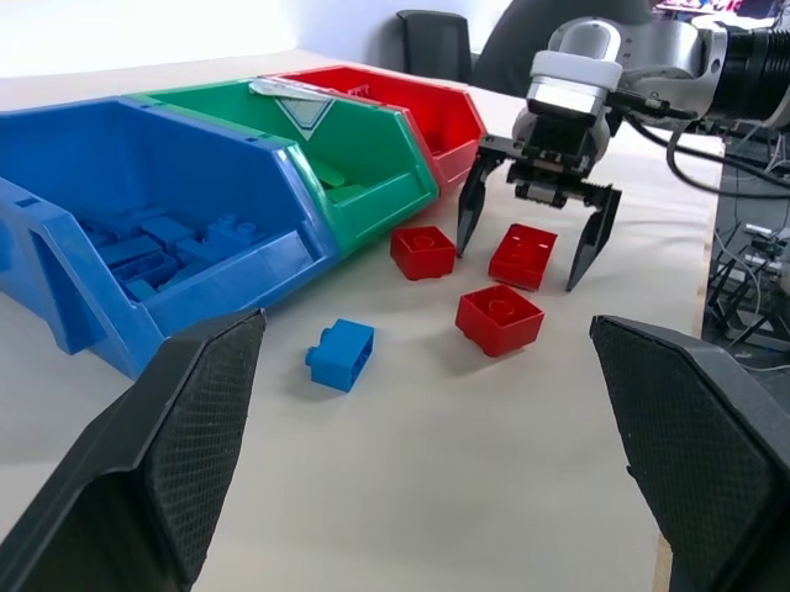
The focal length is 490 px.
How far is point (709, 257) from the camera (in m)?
0.372
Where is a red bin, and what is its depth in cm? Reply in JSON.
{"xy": [442, 116], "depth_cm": 44.7}
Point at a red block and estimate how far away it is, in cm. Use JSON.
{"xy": [495, 317], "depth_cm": 24.7}
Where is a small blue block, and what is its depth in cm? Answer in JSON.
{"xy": [119, 253], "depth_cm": 26.1}
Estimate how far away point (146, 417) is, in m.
0.060
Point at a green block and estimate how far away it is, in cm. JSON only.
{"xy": [368, 200], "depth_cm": 29.2}
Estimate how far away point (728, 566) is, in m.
0.062
